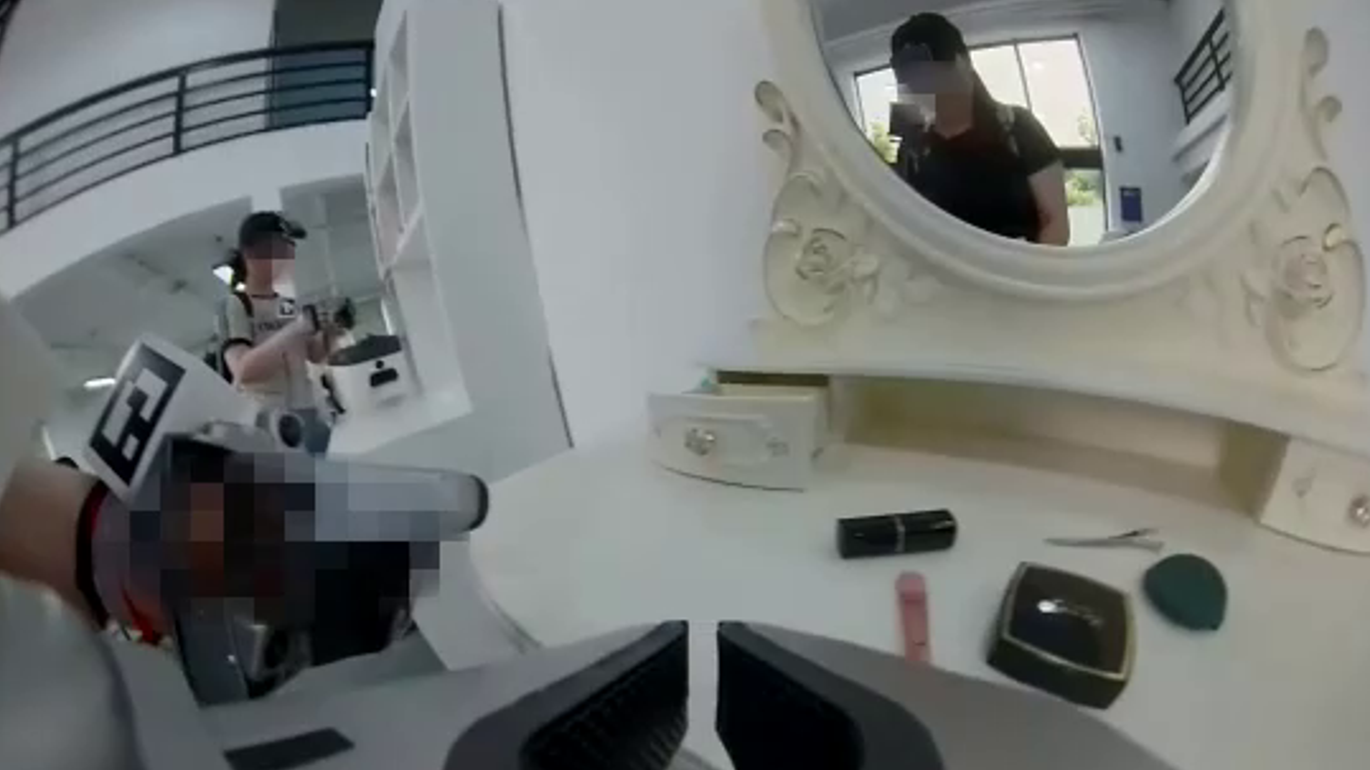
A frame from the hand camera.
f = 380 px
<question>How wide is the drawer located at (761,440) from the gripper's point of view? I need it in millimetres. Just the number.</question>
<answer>75</answer>
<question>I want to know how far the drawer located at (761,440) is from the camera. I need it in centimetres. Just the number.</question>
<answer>30.3</answer>
